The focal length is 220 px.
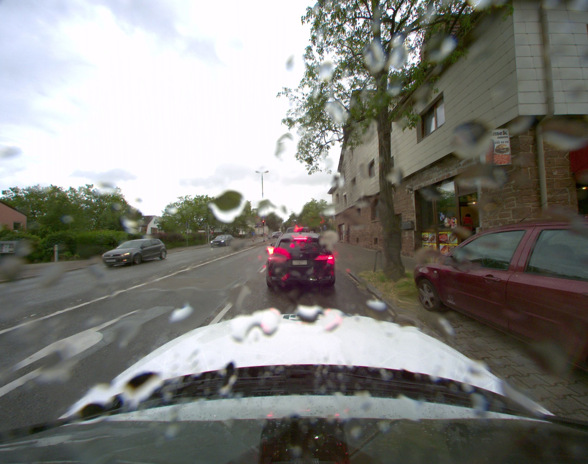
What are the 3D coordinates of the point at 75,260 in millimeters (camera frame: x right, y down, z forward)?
(-16072, 2128, 15911)

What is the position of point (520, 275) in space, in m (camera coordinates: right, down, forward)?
(2.29, 0.46, 2.27)

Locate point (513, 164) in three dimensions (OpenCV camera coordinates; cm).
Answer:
(530, -160, 542)

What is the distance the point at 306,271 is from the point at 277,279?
2.45 feet

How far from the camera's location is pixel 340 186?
22.8 meters

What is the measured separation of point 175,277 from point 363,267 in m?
6.81

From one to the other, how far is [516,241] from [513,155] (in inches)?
181

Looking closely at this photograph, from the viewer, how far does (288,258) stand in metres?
5.45

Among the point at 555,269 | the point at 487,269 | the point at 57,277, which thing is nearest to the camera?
the point at 555,269

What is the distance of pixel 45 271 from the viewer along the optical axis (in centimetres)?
1111

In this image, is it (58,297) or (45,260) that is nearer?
(58,297)

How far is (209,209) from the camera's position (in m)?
55.6

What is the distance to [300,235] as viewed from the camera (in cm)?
542

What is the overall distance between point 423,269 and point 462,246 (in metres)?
0.91

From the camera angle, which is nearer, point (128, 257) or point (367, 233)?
point (128, 257)

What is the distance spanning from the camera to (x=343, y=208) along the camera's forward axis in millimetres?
21794

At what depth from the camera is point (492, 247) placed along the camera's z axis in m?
2.57

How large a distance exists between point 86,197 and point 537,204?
73507 mm

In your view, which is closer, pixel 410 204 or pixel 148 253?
pixel 410 204

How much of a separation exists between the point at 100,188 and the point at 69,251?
1812 inches

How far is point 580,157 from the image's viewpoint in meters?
5.07

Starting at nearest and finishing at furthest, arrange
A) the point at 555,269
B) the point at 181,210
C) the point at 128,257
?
the point at 555,269 < the point at 128,257 < the point at 181,210

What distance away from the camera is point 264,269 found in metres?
5.39
